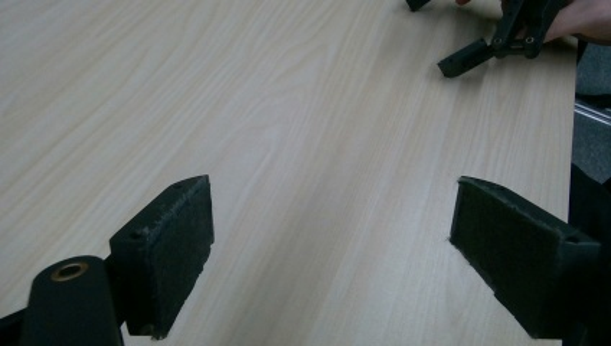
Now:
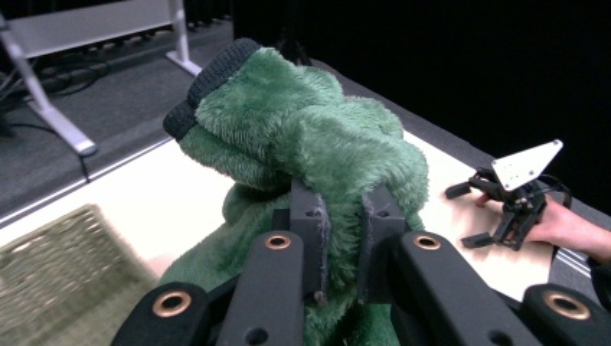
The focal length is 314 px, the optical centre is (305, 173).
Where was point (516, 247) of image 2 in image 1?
[533, 50]
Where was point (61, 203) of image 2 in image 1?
out of view
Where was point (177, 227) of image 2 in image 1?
out of view
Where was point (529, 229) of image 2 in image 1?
[554, 17]
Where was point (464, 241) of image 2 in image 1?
[444, 65]
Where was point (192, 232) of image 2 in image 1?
out of view
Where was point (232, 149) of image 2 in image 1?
moved
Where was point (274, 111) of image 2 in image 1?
out of view
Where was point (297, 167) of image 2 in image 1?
moved
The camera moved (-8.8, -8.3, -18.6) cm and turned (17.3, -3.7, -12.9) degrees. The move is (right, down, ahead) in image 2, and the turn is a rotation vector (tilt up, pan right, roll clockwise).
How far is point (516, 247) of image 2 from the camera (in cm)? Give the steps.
Same point in image 1: (533, 50)
Lens distortion: small
With the camera's turn undone = (533, 50) rotated by (-17.3, 3.7, 12.9) degrees = (565, 201)
Shift in x = 565 - 516 = 49 px
Pixels from centre = 565 - 305 = 260 px
Depth = (focal length * move right - pixels from centre * move ahead) / shift = (314 * (-8.8) - 260 * (-18.6)) / 49 = (-2763.2 - (-4836)) / 49 = 2072.8 / 49 = 42.3 cm
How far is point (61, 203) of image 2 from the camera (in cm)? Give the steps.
Same point in image 1: out of view, so can't triangulate
Depth ≈ 42.3 cm
